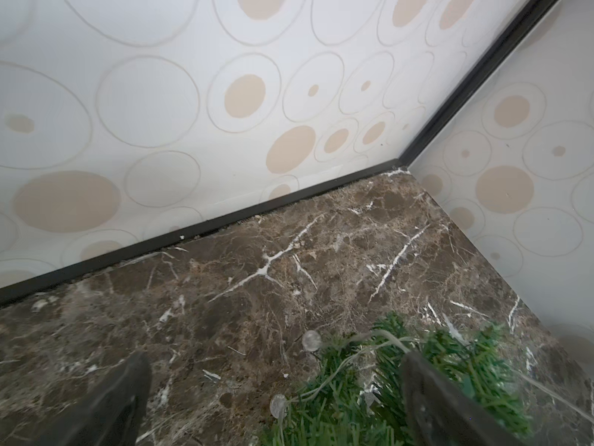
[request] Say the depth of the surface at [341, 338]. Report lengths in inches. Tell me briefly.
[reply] Measured from the camera, the surface at [341, 338] is 16.3 in away.
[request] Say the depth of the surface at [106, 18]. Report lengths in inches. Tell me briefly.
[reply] Measured from the camera, the surface at [106, 18] is 7.2 in away.
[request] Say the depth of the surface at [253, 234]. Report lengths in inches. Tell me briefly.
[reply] Measured from the camera, the surface at [253, 234] is 18.0 in away.
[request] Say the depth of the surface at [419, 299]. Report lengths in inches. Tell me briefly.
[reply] Measured from the camera, the surface at [419, 299] is 19.8 in away.
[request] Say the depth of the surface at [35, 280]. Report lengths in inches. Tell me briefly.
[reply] Measured from the camera, the surface at [35, 280] is 12.8 in away.
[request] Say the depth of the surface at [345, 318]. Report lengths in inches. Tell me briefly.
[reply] Measured from the camera, the surface at [345, 318] is 17.1 in away.
